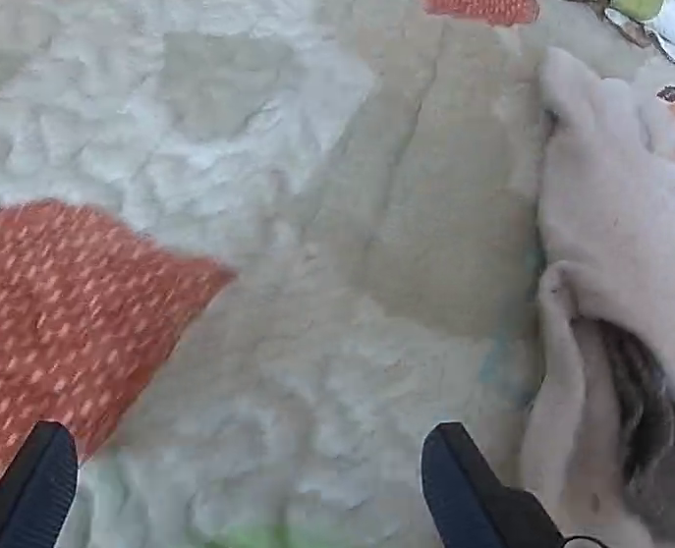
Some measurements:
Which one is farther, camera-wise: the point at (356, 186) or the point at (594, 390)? the point at (356, 186)
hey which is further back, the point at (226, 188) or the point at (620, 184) the point at (620, 184)
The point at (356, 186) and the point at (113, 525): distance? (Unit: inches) 5.5 in
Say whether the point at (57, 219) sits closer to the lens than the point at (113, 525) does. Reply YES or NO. NO
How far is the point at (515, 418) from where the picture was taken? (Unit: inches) 7.1 in
